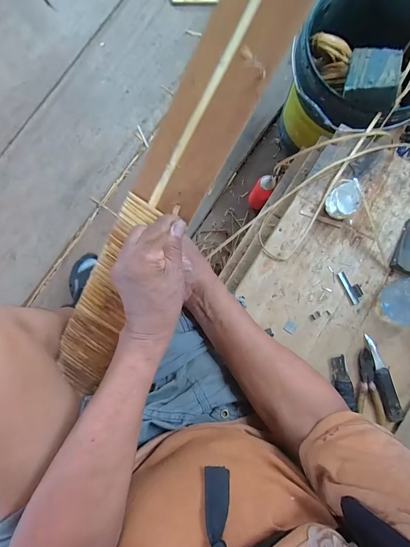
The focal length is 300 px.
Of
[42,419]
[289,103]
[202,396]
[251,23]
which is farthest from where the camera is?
[289,103]

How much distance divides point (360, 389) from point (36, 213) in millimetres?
895

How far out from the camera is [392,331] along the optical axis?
21.15 inches

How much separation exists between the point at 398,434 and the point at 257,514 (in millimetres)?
371

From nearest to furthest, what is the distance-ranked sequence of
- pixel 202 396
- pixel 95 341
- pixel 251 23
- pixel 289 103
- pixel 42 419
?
pixel 251 23 → pixel 42 419 → pixel 202 396 → pixel 95 341 → pixel 289 103

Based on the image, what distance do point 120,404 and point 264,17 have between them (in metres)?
0.367

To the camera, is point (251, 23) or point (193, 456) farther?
point (193, 456)

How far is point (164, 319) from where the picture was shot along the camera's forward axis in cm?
29.0

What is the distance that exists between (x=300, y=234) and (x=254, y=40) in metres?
0.338

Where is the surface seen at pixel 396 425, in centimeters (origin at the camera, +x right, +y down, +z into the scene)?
(32.4, 25.7, 50.3)

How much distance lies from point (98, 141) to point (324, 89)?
0.625 m

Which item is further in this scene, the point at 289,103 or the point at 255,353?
the point at 289,103

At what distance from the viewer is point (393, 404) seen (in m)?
0.506

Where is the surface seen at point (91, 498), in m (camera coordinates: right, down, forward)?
(-0.093, 0.183, 0.242)

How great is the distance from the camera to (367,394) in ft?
1.674

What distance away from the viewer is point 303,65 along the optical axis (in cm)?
60.2

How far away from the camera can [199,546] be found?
24.1 centimetres

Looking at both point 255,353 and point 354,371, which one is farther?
point 354,371

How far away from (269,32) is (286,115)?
0.577 metres

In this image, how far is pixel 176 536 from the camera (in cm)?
25.0

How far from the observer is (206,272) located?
37.0cm

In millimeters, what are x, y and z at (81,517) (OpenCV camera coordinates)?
(-99, 195, 237)

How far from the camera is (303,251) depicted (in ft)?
1.790
